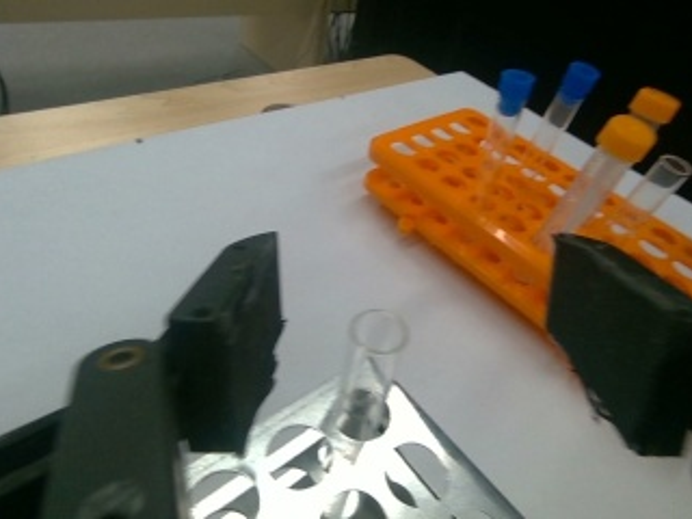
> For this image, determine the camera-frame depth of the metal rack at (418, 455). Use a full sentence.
Seen from the camera, the metal rack at (418, 455) lies at a depth of 5.5 in.
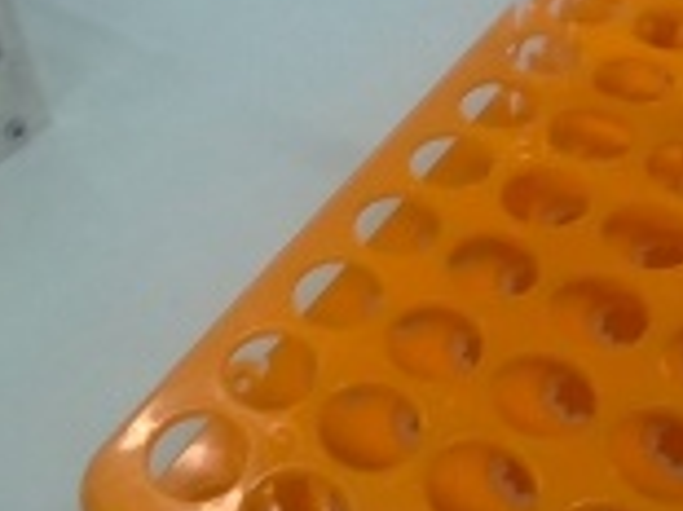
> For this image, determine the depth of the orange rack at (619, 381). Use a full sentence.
Seen from the camera, the orange rack at (619, 381) lies at a depth of 7.0 in.
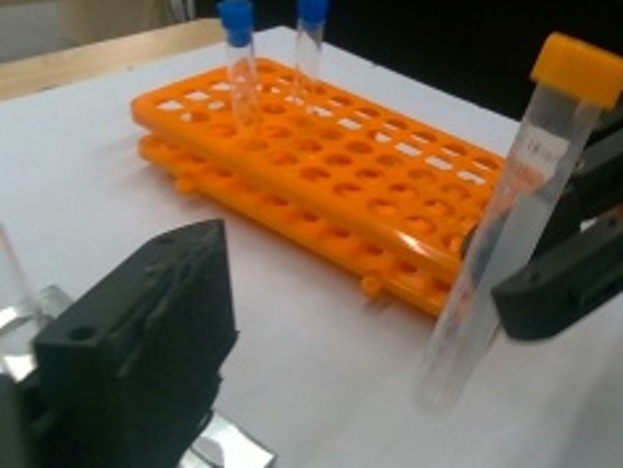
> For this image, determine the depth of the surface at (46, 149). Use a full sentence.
Seen from the camera, the surface at (46, 149) lies at a depth of 16.2 in.
